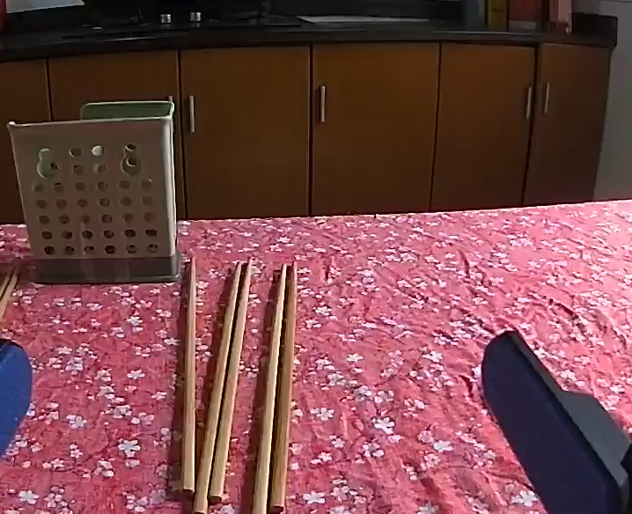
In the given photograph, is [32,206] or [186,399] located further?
[32,206]

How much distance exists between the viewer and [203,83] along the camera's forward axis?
1402 mm

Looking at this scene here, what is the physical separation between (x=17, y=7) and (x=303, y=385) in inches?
75.85

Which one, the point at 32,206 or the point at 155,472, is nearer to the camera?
the point at 155,472

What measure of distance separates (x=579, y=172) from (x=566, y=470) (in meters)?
2.033

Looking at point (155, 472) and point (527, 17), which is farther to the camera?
point (527, 17)

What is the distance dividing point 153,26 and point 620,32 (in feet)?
5.248

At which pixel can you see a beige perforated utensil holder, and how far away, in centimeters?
(99,198), 39.7 centimeters

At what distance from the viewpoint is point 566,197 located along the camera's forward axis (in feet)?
6.178

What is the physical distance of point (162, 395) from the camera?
1.031 feet

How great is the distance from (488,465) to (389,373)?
0.096m

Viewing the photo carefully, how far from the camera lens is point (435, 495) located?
255 mm

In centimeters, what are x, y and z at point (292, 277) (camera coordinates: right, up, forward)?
(-1.9, -1.7, 44.8)

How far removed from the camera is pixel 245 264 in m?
0.474

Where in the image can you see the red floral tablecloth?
(523, 317)

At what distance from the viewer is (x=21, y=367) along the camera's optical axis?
10.4 cm

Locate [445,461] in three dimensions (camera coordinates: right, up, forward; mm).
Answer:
(72, -112, 276)

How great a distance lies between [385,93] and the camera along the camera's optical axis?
154.1 cm

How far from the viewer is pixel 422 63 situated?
60.14 inches
